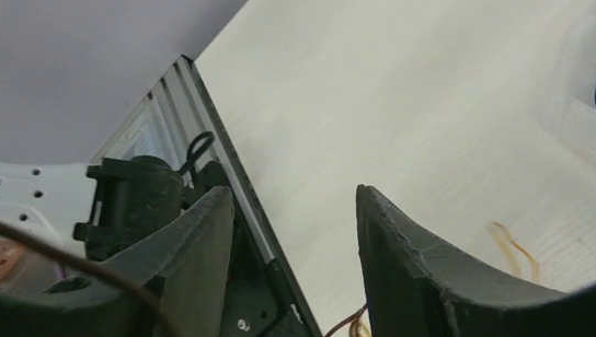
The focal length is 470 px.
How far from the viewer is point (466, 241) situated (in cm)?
32.7

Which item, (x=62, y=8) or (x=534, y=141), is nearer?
(x=534, y=141)

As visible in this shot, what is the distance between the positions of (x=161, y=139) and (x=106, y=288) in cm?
56.4

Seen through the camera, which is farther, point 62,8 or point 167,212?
point 62,8

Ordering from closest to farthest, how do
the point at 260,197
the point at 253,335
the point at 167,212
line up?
the point at 167,212 < the point at 253,335 < the point at 260,197

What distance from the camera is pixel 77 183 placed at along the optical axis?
1.141 ft

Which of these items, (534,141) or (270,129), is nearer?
(534,141)

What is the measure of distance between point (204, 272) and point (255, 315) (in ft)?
1.072

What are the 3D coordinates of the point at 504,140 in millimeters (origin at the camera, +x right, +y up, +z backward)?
(146, 20, -333)

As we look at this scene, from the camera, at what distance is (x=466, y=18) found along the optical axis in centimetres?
38.5

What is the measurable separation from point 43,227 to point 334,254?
0.716 feet

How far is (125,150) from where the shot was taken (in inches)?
26.19

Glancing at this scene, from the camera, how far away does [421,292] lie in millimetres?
71

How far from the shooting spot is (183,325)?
8.5 centimetres

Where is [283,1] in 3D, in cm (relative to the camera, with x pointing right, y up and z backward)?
(-1.8, 19.9, -55.2)

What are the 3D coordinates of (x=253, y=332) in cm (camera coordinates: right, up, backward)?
(-3.7, -13.7, -40.6)

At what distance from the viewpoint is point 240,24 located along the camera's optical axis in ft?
1.940

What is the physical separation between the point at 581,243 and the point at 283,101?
30.2cm

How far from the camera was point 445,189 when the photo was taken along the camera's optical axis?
0.349m

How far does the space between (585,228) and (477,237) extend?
2.56 inches

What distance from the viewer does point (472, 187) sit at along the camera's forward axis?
0.336 m

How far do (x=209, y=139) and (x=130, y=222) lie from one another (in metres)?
0.196

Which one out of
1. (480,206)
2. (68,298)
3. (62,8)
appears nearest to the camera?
(68,298)
